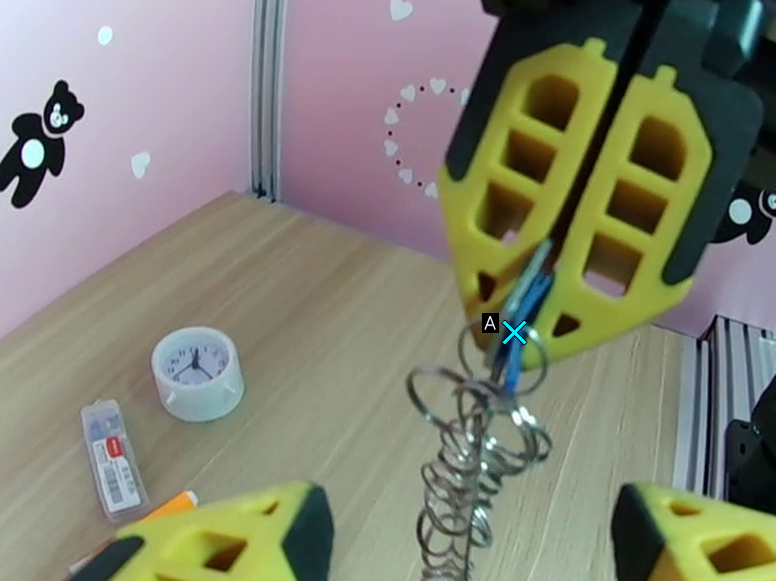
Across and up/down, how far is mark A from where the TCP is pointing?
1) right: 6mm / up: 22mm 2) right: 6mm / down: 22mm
1
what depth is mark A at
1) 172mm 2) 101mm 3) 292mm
2
